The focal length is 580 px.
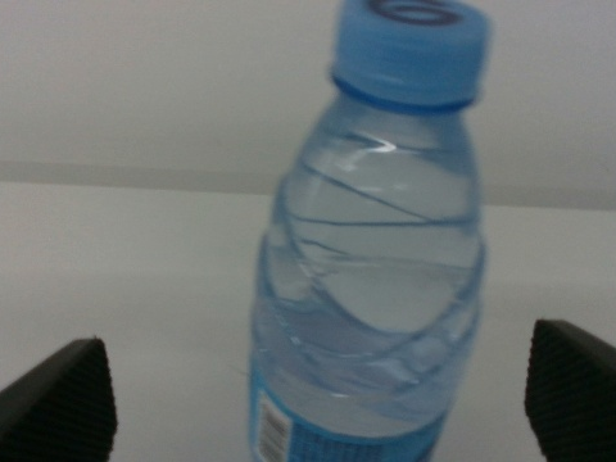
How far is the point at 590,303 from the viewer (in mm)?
312

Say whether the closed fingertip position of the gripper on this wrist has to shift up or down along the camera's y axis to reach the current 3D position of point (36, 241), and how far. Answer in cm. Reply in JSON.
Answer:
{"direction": "up", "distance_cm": 2.7}

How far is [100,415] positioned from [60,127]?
0.33 m

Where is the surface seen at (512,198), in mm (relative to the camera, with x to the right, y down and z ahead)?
(158, -25, 455)

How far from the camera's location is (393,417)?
14.5 cm

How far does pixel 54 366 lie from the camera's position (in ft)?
0.33

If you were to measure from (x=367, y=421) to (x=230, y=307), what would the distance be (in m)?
0.15

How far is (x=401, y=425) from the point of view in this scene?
14.6 cm

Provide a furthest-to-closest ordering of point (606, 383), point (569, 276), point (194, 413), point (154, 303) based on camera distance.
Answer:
point (569, 276), point (154, 303), point (194, 413), point (606, 383)

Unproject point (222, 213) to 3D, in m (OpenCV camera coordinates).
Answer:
(-0.051, -0.010, 0.347)

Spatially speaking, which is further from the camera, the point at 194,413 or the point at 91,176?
the point at 91,176

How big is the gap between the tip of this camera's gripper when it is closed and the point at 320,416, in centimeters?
2.9

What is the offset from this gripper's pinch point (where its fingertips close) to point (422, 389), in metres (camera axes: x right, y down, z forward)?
(0.044, 0.034, 0.126)

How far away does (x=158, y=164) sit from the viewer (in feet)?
1.37

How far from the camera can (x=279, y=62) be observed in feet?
1.24

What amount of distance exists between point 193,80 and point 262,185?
0.09 m

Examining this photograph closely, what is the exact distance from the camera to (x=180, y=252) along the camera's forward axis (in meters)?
0.31

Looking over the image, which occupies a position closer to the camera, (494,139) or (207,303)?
(207,303)

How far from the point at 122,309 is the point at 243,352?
6.4cm

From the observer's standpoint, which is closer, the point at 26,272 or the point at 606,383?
the point at 606,383

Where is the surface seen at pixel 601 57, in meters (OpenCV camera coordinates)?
(0.194, -0.115, 0.394)

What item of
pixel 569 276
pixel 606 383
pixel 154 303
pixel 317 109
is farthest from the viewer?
pixel 317 109

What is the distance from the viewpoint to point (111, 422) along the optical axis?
0.388 ft

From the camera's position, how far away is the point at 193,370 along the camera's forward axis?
25.0cm

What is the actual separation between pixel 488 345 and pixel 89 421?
0.699ft

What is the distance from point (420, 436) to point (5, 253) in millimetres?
241

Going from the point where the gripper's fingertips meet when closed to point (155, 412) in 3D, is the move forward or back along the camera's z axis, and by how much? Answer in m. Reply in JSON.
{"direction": "forward", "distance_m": 0.113}
